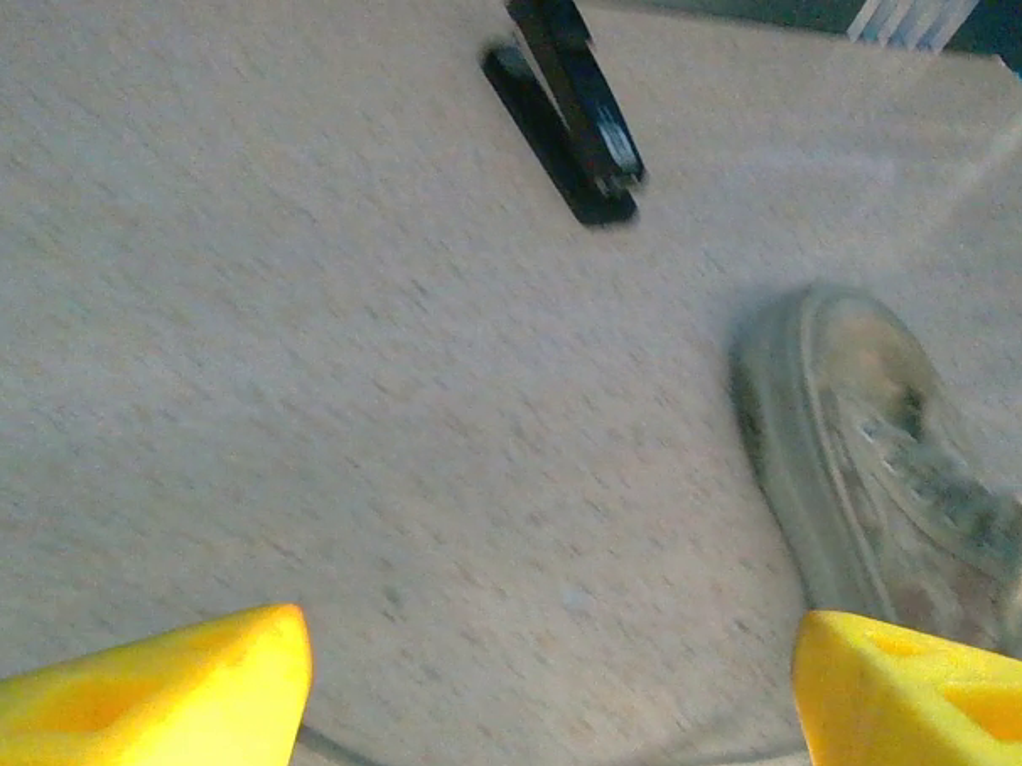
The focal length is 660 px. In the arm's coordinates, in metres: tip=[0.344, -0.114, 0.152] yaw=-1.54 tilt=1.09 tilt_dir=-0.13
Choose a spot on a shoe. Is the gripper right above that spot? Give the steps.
Shoe: at (901, 539)
Spot straight below the gripper: (414, 753)
Error right in the image ≈ 0.158 m
Error up in the image ≈ 0.069 m
Image right, in the arm's axes = (cos(yaw), sin(yaw)) = (cos(-1.54), sin(-1.54)) = (0.031, -1.000)
Image up, in the arm's axes = (-sin(yaw), cos(yaw)) = (1.000, 0.031)
Move = error right × image right + error up × image up = 0.158 × (0.031, -1.000) + 0.069 × (1.000, 0.031) = (0.074, -0.156) m
Target = tip + move = (0.344, -0.114) + (0.074, -0.156) = (0.418, -0.270) m
Length of the move = √(0.074² + (-0.156)²) = 0.173 m
Lined up (within 0.02 m)? 0.173 ≥ 0.02, so no
